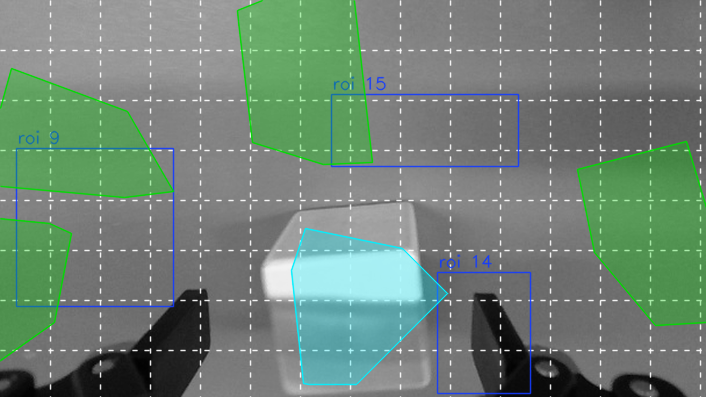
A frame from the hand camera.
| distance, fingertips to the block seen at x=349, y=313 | 2.0 centimetres |
